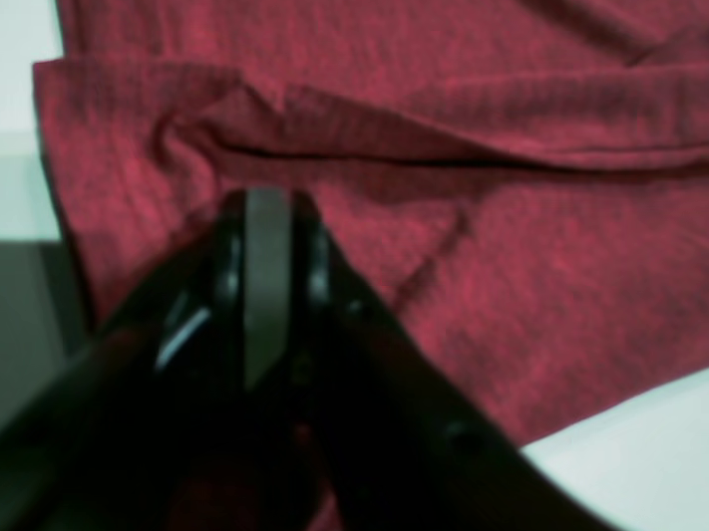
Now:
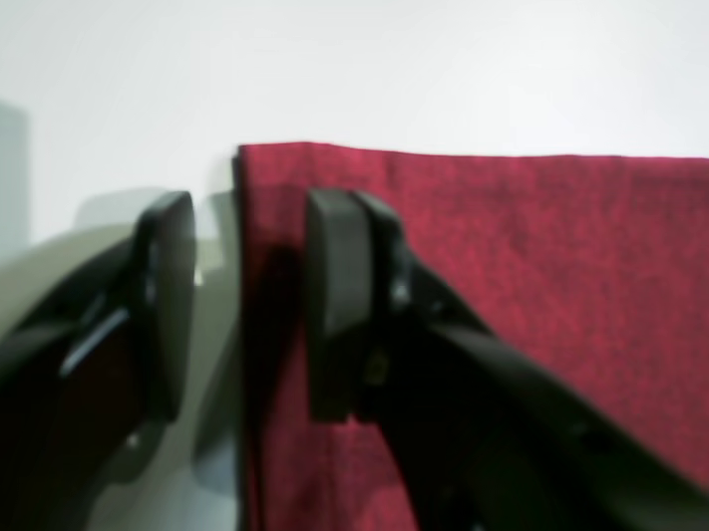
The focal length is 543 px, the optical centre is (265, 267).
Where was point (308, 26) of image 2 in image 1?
out of view
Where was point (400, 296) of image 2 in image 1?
on the gripper
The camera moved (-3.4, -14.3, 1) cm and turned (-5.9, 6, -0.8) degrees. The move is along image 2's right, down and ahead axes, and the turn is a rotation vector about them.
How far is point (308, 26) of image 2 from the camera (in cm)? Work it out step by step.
Match in image 1: out of view, so can't triangulate
Estimated depth ≈ 14.3 cm
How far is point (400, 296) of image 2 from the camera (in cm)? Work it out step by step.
Match in image 1: it moves with the camera, so can't triangulate
Estimated depth ≈ 8.5 cm
